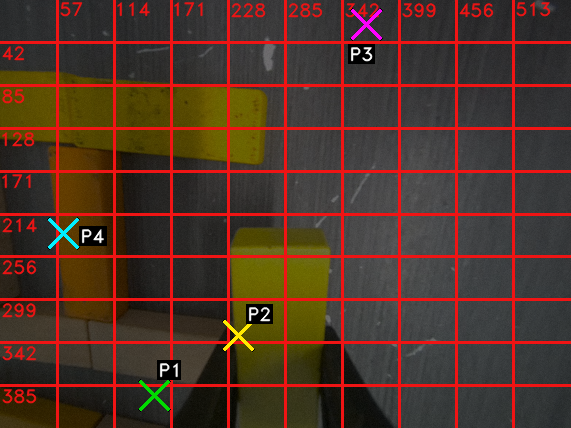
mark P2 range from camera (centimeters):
7.9
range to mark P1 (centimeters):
15.5
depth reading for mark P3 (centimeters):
10.6
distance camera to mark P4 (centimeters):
12.0
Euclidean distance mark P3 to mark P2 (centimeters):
12.8
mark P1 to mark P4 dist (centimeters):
10.9
